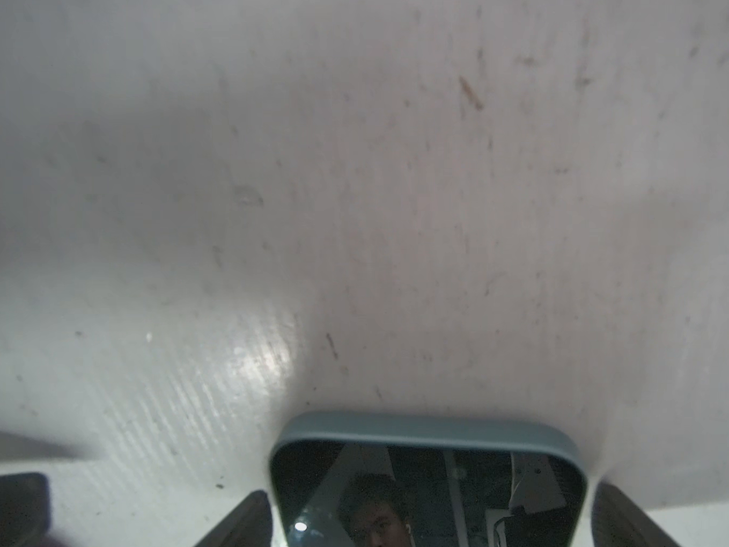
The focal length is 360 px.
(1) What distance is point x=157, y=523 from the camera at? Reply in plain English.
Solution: Seen from the camera, point x=157, y=523 lies at a depth of 10.7 centimetres.
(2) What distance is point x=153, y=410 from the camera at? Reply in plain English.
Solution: Seen from the camera, point x=153, y=410 lies at a depth of 9.2 centimetres.
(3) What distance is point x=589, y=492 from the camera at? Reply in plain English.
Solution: Seen from the camera, point x=589, y=492 lies at a depth of 7.9 centimetres.
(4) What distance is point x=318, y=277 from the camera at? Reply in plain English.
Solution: Seen from the camera, point x=318, y=277 lies at a depth of 7.2 centimetres.
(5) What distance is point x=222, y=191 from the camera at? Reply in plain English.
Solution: Seen from the camera, point x=222, y=191 lies at a depth of 7.0 centimetres.
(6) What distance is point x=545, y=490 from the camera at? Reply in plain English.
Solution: Seen from the camera, point x=545, y=490 lies at a depth of 7.6 centimetres.
